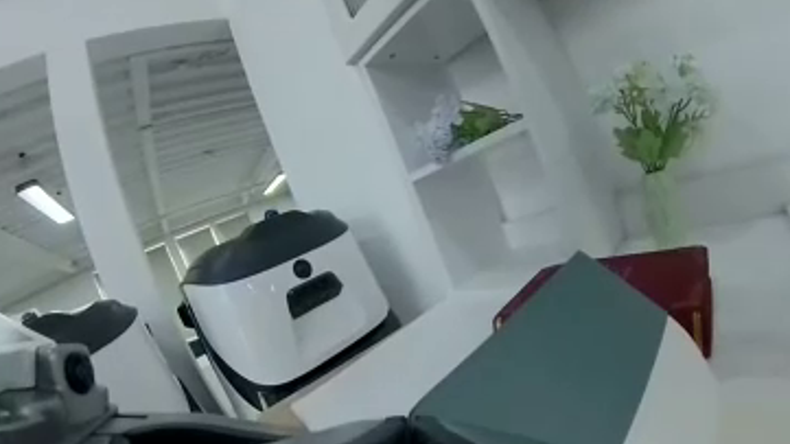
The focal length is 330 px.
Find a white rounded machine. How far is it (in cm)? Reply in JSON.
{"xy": [285, 298], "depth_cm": 82.3}
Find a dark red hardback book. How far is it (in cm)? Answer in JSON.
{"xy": [675, 278], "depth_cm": 27.9}
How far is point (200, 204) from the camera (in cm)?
434.9
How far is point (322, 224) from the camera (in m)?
0.962
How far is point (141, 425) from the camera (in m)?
0.114
